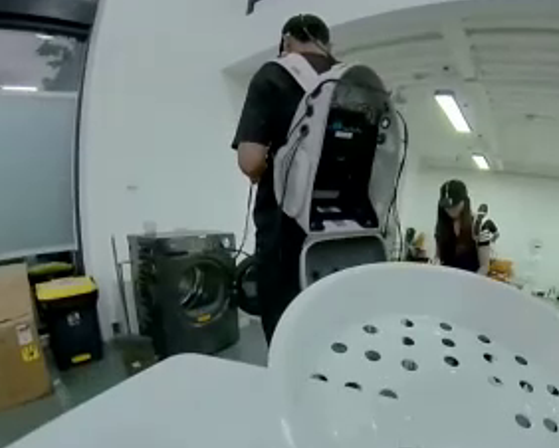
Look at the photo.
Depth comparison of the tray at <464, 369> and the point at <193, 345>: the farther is the point at <193, 345>.
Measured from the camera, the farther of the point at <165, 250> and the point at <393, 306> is the point at <165, 250>.
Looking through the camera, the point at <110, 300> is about 2.30 metres away.
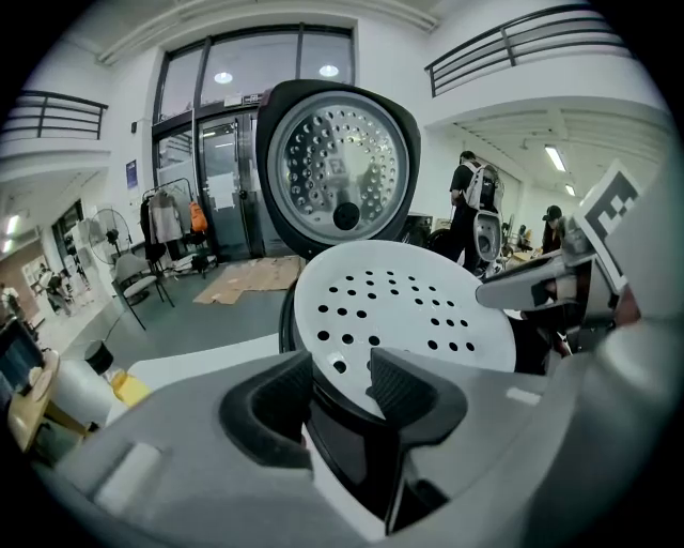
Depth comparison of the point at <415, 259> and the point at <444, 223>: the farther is the point at <444, 223>.
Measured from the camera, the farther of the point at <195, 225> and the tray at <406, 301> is the point at <195, 225>.
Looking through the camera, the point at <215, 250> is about 2.43 metres away.
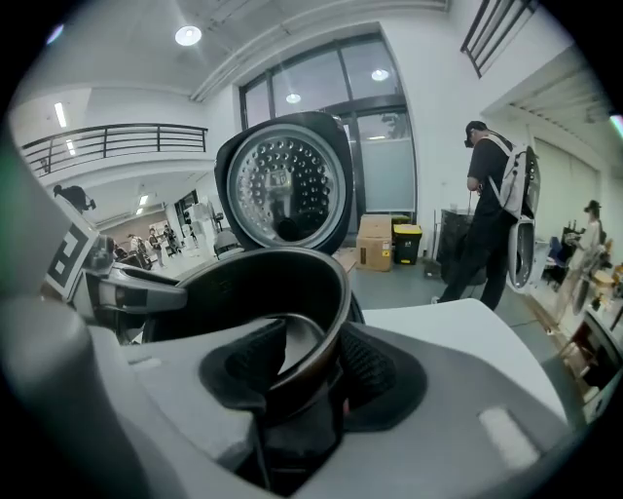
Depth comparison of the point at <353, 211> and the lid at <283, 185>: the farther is the point at <353, 211>.
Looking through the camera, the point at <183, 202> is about 4.61 metres away.
